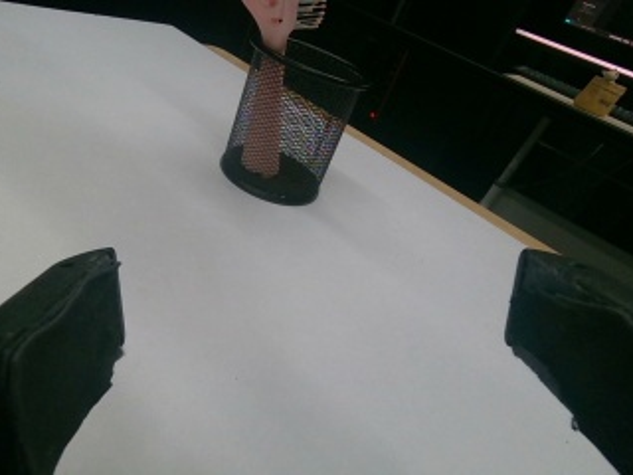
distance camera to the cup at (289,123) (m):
0.289
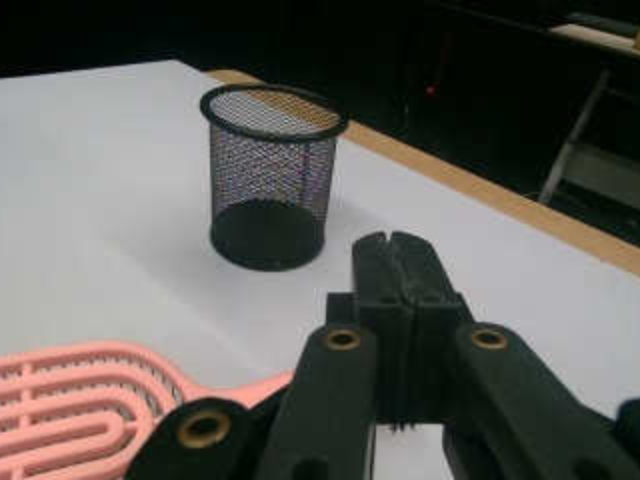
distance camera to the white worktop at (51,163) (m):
0.371
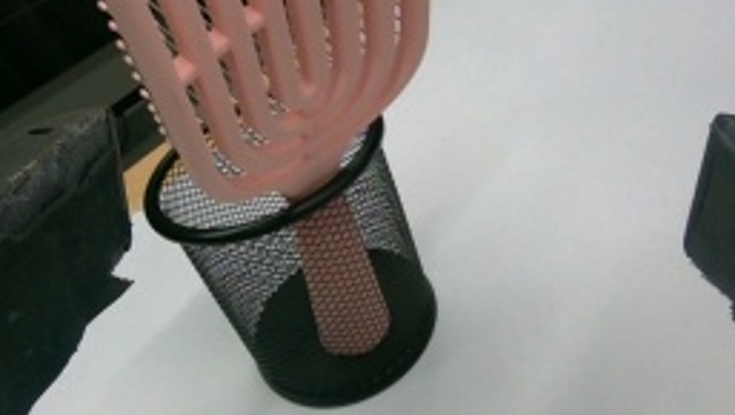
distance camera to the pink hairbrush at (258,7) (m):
0.133
